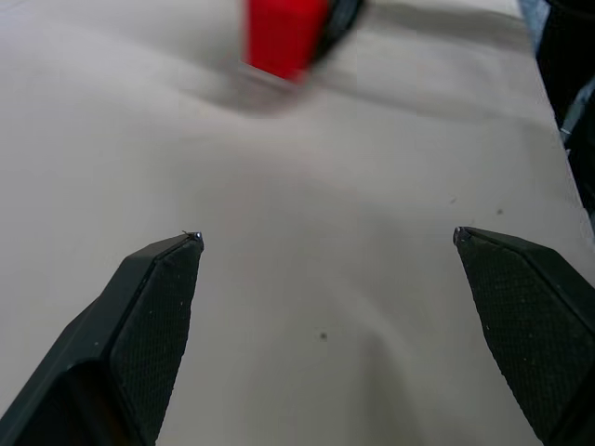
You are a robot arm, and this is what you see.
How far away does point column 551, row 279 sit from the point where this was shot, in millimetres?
The depth is 67 mm.

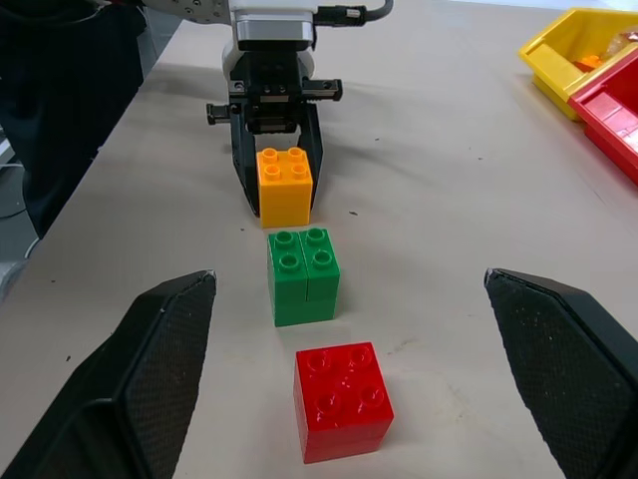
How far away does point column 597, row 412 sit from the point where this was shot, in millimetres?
The depth is 64 mm.

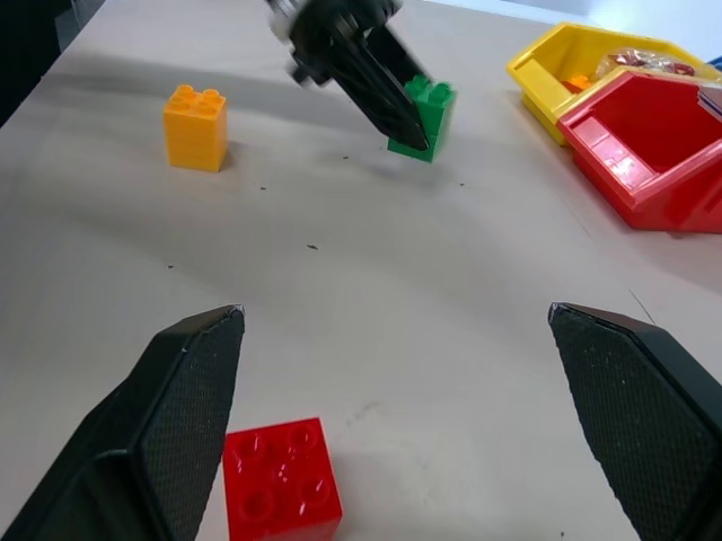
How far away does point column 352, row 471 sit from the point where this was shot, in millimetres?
The depth is 166 mm.

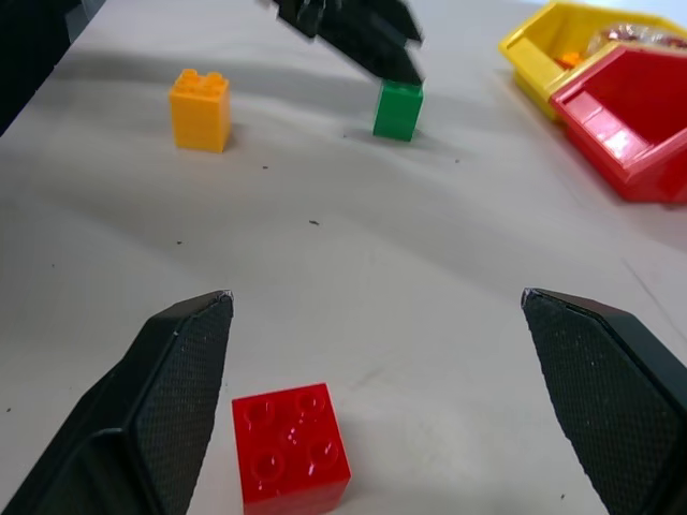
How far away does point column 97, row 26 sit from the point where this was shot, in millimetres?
The depth is 382 mm.

